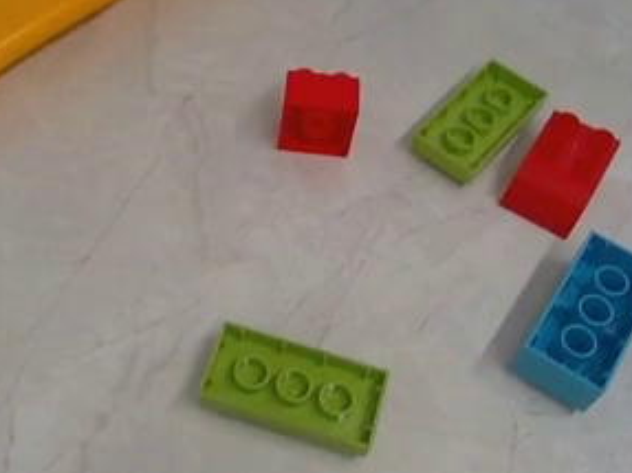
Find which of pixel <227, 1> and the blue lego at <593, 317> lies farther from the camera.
Pixel <227, 1>
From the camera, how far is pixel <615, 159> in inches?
16.1 in
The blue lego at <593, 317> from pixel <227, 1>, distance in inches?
9.1 in
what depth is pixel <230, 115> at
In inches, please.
15.5 in
